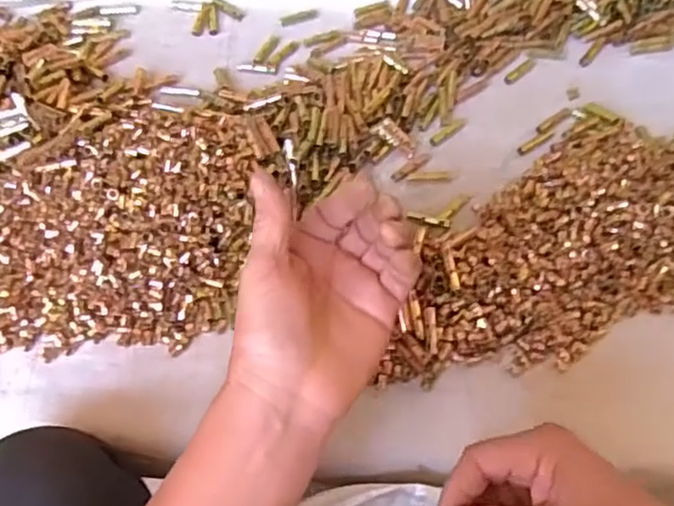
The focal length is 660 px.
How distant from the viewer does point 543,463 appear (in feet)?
1.191

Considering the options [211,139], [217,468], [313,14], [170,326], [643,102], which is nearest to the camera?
[217,468]

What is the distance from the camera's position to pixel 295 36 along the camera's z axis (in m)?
0.715

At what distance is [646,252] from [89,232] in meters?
0.455

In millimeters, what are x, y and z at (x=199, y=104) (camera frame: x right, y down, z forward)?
(-139, -148, 657)

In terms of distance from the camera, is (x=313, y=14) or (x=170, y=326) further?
(x=313, y=14)

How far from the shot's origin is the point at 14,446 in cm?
40.4

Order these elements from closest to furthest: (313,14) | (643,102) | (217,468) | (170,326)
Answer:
(217,468) → (170,326) → (643,102) → (313,14)

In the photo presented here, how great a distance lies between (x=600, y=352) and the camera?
51.8 cm

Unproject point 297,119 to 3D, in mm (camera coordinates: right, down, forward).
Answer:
(-37, -123, 608)

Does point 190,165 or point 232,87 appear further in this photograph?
point 232,87

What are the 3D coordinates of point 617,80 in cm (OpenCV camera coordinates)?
(28.2, -17.4, 67.2)

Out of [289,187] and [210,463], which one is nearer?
[210,463]

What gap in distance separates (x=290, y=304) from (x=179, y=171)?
9.64 inches

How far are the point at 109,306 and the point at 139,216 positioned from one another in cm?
7.8

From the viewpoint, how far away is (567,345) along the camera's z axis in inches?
20.05

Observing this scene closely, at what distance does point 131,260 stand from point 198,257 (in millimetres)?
53

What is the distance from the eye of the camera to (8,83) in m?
0.640

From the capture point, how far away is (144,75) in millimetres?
673

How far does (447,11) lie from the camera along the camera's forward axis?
0.715m

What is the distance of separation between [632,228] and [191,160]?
36.8cm

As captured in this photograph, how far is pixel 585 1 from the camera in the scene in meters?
0.700

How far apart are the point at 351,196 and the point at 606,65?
41.2 cm
